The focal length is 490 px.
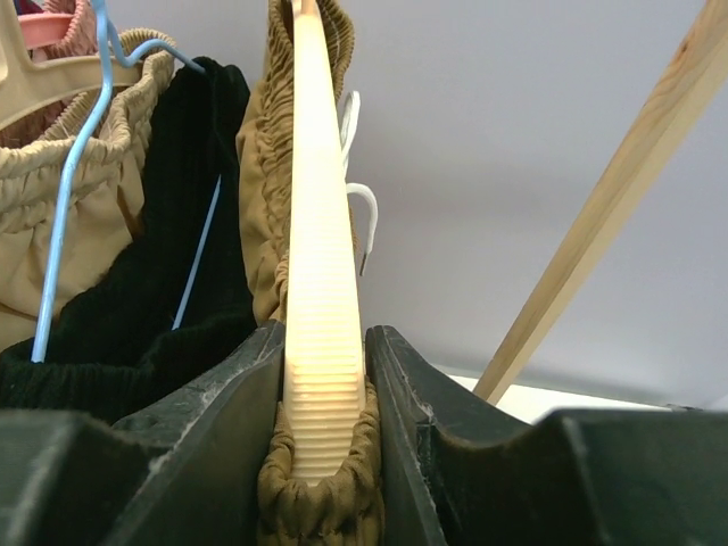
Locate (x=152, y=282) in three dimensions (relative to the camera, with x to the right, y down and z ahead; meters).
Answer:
(-0.116, 0.005, 0.262)

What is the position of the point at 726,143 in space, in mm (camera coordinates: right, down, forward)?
(306, -109, 429)

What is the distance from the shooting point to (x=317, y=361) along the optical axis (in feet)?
0.37

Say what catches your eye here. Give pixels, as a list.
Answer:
- ribbed cream plastic hanger (323, 284)

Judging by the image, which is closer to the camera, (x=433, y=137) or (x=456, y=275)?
(x=433, y=137)

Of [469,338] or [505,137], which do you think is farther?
[469,338]

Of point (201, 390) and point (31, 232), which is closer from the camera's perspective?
point (201, 390)

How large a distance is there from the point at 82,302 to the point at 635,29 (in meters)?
0.41

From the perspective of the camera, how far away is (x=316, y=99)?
18.5cm

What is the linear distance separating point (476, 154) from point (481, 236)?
0.340ft

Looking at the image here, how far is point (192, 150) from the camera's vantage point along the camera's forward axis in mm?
325

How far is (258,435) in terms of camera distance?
0.264ft

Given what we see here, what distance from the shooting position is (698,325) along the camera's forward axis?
1.973 feet

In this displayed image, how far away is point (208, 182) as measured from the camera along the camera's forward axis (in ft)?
1.11

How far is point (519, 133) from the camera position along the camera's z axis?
1.436 ft

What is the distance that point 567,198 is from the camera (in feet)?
1.58

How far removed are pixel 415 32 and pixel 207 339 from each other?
0.944ft

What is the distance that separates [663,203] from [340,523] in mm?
495
